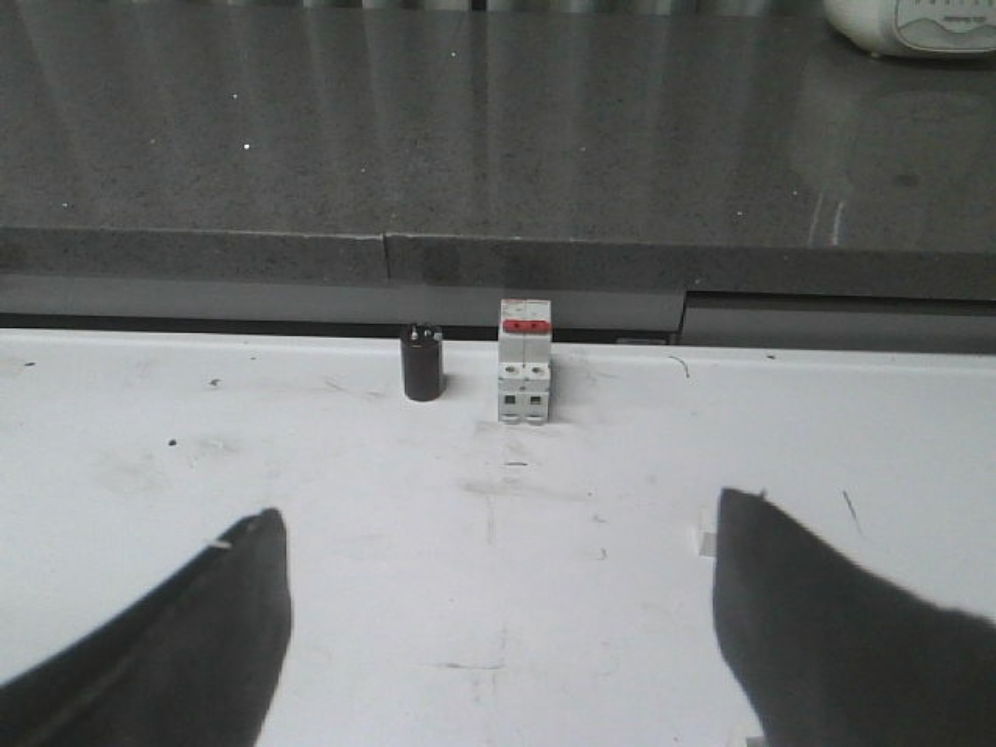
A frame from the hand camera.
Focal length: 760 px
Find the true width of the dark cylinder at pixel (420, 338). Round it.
3cm
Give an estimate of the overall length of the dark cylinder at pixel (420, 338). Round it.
6cm
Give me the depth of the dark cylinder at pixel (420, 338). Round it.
53cm
